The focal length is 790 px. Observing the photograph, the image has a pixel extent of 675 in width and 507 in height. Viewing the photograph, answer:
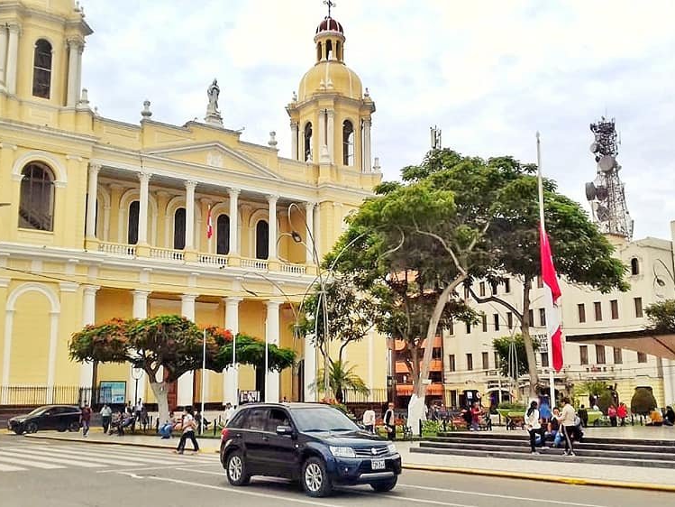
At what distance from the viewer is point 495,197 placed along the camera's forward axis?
31.7 meters

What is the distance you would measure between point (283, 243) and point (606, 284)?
24.7 m

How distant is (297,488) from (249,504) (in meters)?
2.23

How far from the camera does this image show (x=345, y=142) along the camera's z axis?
5482 centimetres

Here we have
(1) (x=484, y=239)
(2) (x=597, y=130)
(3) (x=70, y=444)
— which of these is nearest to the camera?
(3) (x=70, y=444)

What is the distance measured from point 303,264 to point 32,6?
2141cm

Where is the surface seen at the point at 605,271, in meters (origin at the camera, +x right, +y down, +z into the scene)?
(10.92, 0.72, 32.54)

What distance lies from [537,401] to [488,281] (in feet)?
35.8

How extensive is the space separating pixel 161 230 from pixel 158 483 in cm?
3424

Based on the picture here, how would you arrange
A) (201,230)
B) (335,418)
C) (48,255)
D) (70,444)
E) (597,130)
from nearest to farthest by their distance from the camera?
(335,418) → (70,444) → (48,255) → (201,230) → (597,130)

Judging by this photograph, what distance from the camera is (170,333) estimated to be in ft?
101

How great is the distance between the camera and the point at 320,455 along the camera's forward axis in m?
12.1

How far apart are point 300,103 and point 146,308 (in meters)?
19.3

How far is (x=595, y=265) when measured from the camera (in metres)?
32.4

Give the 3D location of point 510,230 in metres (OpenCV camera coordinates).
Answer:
(7.10, -0.94, 32.57)

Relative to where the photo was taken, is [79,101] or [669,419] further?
[79,101]

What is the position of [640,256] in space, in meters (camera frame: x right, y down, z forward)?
(20.73, 0.22, 54.70)

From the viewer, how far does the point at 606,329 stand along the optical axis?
55.8 m

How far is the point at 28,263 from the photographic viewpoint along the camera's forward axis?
126 ft

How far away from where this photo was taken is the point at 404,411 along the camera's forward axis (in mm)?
44817

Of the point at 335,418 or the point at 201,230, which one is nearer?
the point at 335,418

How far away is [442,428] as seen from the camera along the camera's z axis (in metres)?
30.3
